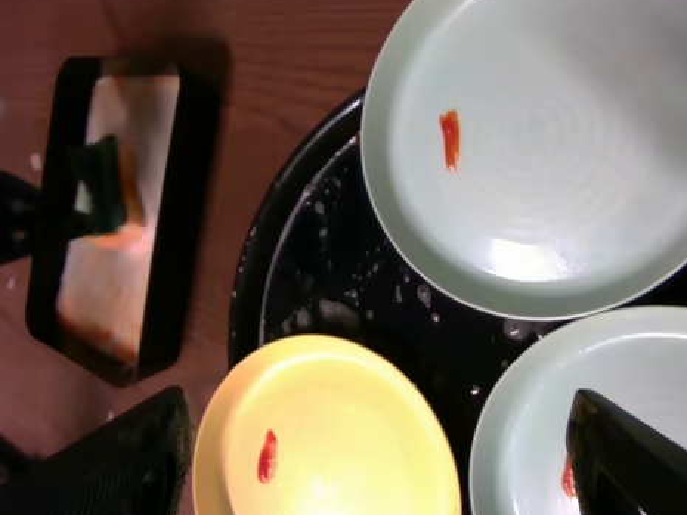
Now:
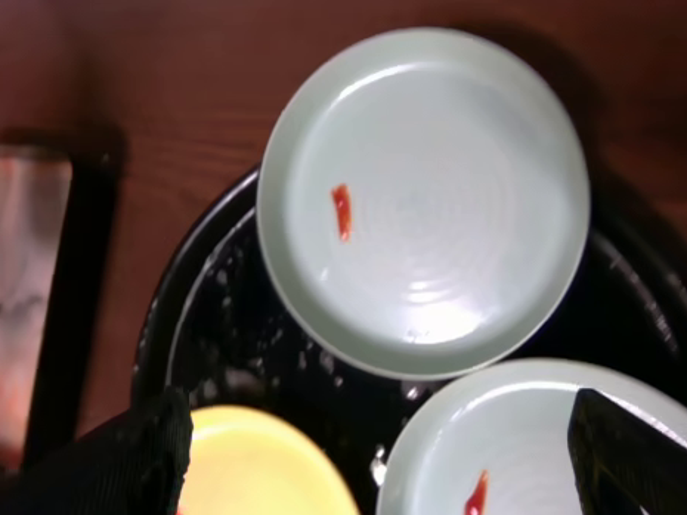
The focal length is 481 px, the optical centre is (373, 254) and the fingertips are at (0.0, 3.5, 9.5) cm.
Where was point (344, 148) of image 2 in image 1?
[458, 69]
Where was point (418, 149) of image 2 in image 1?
[543, 69]
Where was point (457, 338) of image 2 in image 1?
[569, 280]
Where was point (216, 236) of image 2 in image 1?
[314, 166]
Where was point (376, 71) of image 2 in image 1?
out of view
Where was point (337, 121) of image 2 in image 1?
[453, 38]
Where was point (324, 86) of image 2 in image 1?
out of view
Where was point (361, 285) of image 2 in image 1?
[465, 218]
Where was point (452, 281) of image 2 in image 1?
[569, 218]
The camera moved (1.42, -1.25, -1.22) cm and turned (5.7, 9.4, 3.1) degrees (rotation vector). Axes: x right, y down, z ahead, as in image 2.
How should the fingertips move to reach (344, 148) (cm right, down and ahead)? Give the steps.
Same point in image 1: (458, 69)
Lens distortion: small
Corrected for the turn = (458, 69) rotated by (-5.7, -9.4, -3.1) degrees = (368, 122)
Disparity in y = 122 - 148 = -26 px
Pixels from centre = 122 - 254 = -132 px
Depth = (focal length · move down - pixels from centre · move ahead) / disparity = (481 · (-1.25) - (-132) · (-1.22)) / (-26) = (-601.25 - 161.04) / (-26) = -762.29 / (-26) = 29.3 cm
Right of the camera = (x - centre x) · depth / focal length = (344 - 373) · 29.3 / 481 = -1.8 cm
Down from the camera = (y - centre y) · depth / focal length = (148 - 254) · 29.3 / 481 = -6.5 cm
Offset = (right, down, depth) - fingertips = (-1.8, -6.5, 29.3) - (0.0, 3.5, 9.5) = (-1.8, -10.0, 19.8) cm
Between the fingers? no
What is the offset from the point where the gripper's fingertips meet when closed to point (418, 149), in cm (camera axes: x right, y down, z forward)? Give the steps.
Same point in image 1: (543, 69)
Lens distortion: small
Corrected for the turn = (543, 69) rotated by (-5.7, -9.4, -3.1) degrees = (446, 122)
Disparity in x = 446 - 418 = 28 px
Pixels from centre = 446 - 373 = 73 px
Depth = (focal length · move right - pixels from centre · move ahead) / disparity = (481 · 1.42 - 73 · (-1.22)) / 28 = (683.02 - (-89.06)) / 28 = 772.08 / 28 = 27.6 cm
Right of the camera = (x - centre x) · depth / focal length = (418 - 373) · 27.6 / 481 = 2.6 cm
Down from the camera = (y - centre y) · depth / focal length = (149 - 254) · 27.6 / 481 = -6.0 cm
Offset = (right, down, depth) - fingertips = (2.6, -6.0, 27.6) - (0.0, 3.5, 9.5) = (2.6, -9.5, 18.1) cm
Between the fingers? no
